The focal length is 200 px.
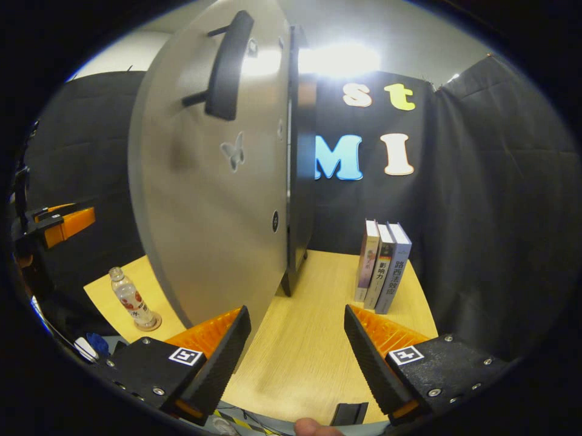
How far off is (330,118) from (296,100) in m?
0.674

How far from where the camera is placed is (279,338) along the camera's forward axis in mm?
342

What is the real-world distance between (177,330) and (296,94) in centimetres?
66.2

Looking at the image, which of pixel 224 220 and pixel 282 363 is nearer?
pixel 224 220

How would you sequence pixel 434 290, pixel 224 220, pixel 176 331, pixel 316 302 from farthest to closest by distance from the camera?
pixel 434 290 → pixel 316 302 → pixel 176 331 → pixel 224 220

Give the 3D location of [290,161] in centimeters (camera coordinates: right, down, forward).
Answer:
(-0.1, -13.6, 39.3)

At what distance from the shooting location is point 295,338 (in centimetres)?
34.1

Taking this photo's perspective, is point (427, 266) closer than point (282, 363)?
No

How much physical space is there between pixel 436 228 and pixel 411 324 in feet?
1.806

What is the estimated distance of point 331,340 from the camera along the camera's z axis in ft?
1.084

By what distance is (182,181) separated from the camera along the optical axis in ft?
0.368

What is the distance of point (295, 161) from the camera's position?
39.6cm

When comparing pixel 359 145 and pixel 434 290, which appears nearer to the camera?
pixel 434 290

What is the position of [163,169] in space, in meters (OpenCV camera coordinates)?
(-0.075, -0.033, 0.092)

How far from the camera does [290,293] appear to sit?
1.634 ft

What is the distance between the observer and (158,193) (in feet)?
0.300

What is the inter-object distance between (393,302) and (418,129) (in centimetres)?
97.4

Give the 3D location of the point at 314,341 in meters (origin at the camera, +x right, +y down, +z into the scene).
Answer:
(0.048, 0.299, 0.332)

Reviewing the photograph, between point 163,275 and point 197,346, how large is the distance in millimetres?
54

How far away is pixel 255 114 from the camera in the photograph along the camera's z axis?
207 mm

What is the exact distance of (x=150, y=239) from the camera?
0.291ft

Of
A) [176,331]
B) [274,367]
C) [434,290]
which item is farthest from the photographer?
[434,290]

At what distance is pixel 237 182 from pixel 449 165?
0.927 metres
